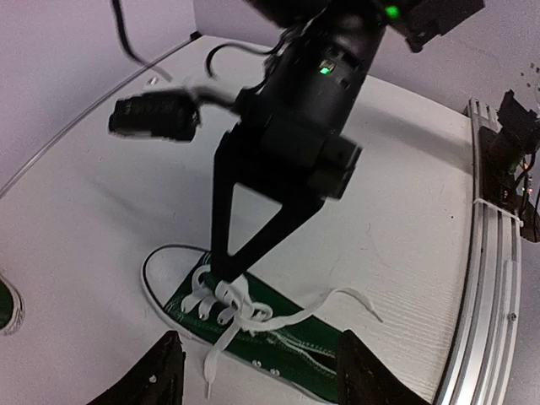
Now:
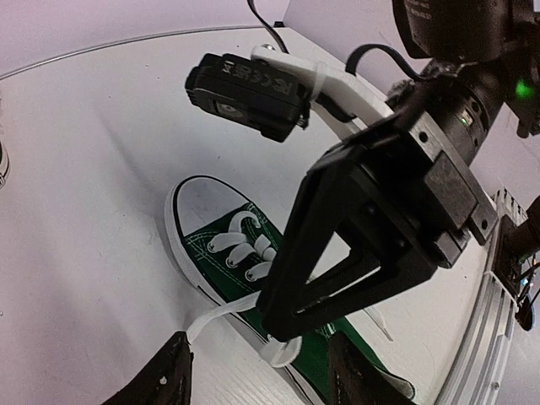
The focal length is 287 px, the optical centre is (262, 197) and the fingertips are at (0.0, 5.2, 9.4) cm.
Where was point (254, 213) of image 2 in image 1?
[209, 263]
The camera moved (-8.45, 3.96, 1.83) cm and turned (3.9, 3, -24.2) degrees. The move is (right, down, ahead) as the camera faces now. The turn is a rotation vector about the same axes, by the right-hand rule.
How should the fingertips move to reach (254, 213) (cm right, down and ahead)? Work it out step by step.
Same point in image 1: (209, 263)
Lens distortion: small
Corrected for the turn = (209, 263) rotated by (-3.9, -3, 24.2) degrees = (165, 253)
Shift in x = 165 - 254 = -89 px
Pixels from centre = 165 - 262 = -97 px
Depth = (focal length · move right - pixels from centre · move ahead) / shift = (287 · (-8.45) - (-97) · 1.83) / (-89) = (-2425.15 - (-177.51)) / (-89) = -2247.64 / (-89) = 25.3 cm
Right of the camera = (x - centre x) · depth / focal length = (254 - 262) · 25.3 / 287 = -0.7 cm
Down from the camera = (y - centre y) · depth / focal length = (213 - 197) · 25.3 / 287 = 1.4 cm
Offset = (right, down, depth) - fingertips = (-0.7, 1.4, 25.3) - (0.0, 5.2, 9.4) = (-0.7, -3.8, 15.9) cm
Between the fingers? no
